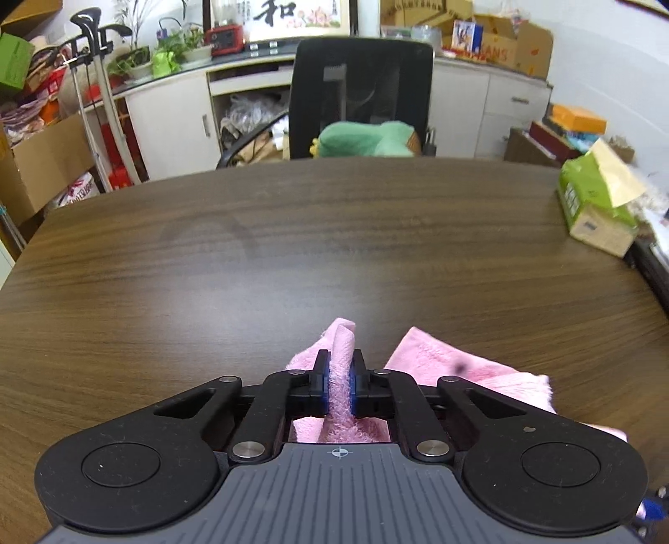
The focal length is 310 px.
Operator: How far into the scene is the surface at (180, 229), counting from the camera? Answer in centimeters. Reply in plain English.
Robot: The depth of the surface at (180, 229) is 30.0 cm.
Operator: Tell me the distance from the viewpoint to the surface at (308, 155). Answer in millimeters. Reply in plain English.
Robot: Seen from the camera, the surface at (308, 155) lies at a depth of 937 mm.
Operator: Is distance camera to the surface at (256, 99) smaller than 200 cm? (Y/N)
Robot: Y
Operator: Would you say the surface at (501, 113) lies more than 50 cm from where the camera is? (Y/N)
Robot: Y
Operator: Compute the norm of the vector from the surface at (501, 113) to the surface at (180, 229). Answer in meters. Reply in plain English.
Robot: The distance from the surface at (501, 113) to the surface at (180, 229) is 1.481 m.
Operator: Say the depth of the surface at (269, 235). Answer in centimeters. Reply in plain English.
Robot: The surface at (269, 235) has a depth from the camera of 29.1 cm.
